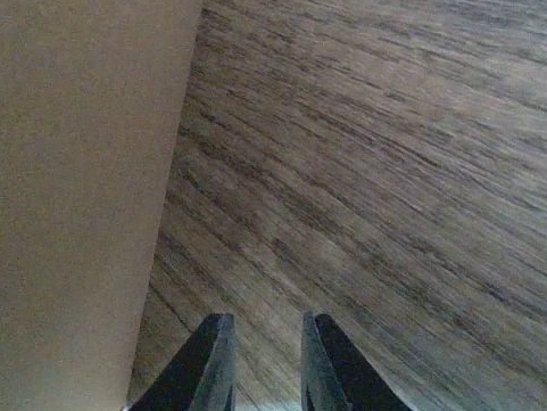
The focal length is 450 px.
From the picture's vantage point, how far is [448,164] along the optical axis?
8.5 centimetres

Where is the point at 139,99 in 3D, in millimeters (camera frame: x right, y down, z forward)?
(-36, -28, 115)

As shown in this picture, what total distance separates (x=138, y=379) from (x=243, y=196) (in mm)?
96

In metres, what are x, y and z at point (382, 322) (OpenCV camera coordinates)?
(0.024, 0.025, 0.098)

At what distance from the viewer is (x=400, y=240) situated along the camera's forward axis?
0.093 m

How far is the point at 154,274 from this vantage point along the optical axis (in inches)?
6.18

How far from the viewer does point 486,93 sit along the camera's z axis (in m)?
0.079

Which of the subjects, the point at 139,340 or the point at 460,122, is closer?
the point at 460,122

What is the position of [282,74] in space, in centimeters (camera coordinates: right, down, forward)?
(0.2, -3.3, 10.9)

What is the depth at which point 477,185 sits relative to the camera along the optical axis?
0.082m

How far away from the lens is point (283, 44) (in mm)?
107

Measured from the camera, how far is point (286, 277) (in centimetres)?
11.5

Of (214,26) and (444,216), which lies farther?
(214,26)

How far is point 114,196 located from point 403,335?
0.266ft

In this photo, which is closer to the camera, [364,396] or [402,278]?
[364,396]

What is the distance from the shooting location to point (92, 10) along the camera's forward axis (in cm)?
8.9

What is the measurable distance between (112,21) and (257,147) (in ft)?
0.152

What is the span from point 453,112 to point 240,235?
2.58 inches

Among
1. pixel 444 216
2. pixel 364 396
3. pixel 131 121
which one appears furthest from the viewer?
pixel 131 121

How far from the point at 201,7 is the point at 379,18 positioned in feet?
0.192

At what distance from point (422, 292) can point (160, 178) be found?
86 millimetres

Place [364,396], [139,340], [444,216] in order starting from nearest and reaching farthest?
[364,396]
[444,216]
[139,340]

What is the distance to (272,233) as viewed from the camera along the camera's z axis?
0.384 feet
